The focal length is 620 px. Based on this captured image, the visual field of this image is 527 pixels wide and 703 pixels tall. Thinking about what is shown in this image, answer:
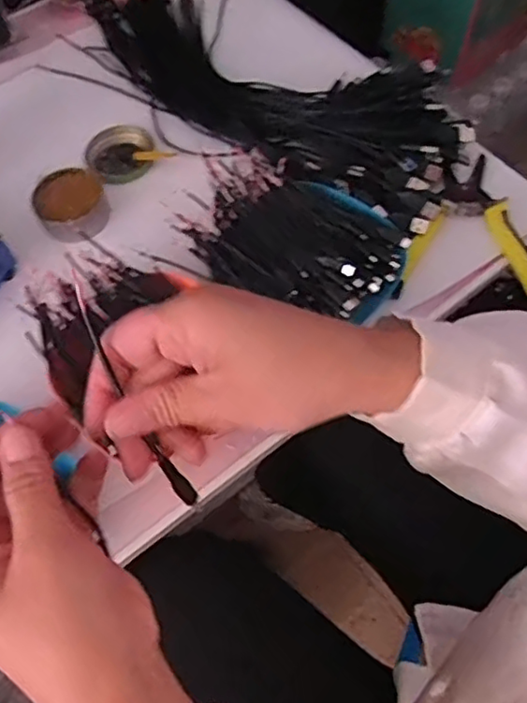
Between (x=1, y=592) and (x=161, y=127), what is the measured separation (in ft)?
1.555

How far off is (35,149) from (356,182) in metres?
0.318

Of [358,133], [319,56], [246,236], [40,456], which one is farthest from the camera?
[319,56]

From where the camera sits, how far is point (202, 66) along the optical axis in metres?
0.614

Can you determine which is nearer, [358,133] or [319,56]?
[358,133]

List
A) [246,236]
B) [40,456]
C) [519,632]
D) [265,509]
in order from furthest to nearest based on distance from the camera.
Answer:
[265,509]
[246,236]
[519,632]
[40,456]

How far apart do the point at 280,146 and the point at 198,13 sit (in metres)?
0.246

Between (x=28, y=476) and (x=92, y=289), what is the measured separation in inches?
9.32

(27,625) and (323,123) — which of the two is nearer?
(27,625)

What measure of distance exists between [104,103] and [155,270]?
24.4 cm

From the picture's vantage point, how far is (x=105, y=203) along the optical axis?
552 millimetres

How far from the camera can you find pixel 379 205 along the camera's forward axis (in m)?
0.518

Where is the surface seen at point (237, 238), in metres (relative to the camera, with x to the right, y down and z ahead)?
(-0.021, -0.089, 0.484)

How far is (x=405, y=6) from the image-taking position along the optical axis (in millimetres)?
944

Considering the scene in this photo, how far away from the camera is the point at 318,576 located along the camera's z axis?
35.14 inches

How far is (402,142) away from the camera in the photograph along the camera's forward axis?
52.8 cm

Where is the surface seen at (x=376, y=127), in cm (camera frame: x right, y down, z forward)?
(9.9, -19.5, 53.6)

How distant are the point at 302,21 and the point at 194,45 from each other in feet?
0.400

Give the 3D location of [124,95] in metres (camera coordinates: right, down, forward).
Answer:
(-0.141, -0.260, 0.617)

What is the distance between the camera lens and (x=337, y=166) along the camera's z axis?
0.533m

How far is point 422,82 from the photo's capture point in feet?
1.784

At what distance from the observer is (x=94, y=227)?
0.539 m
